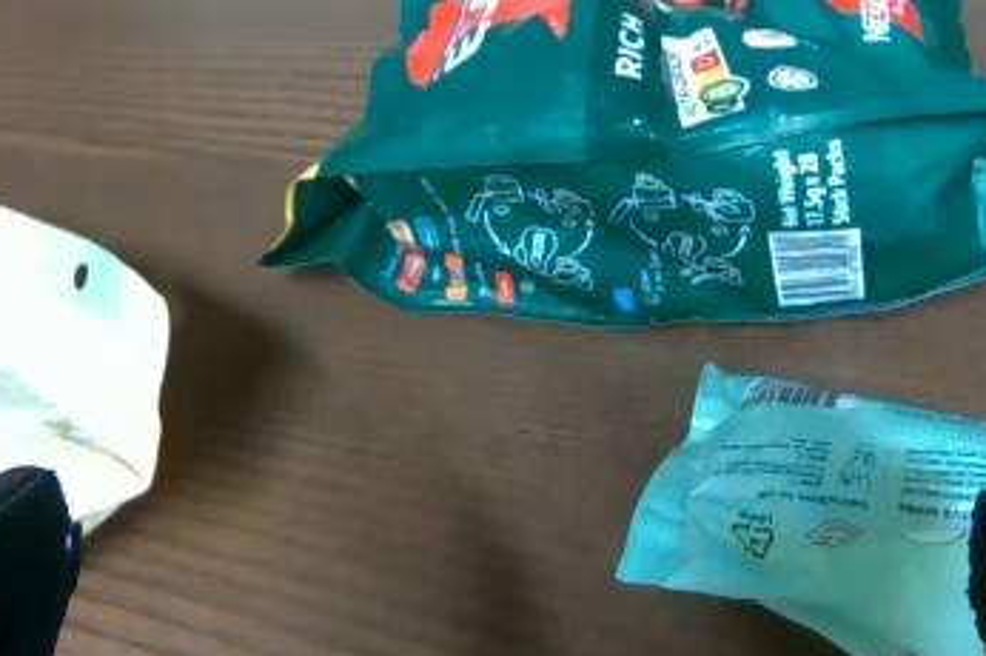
**Question:** Looking down from my wrist, is the small teal packet at [884, 520] off to my left?
**Answer:** no

**Question:** Along the viewing direction, how far away is the small teal packet at [884, 520] (mm)?
**Answer:** roughly 184 millimeters

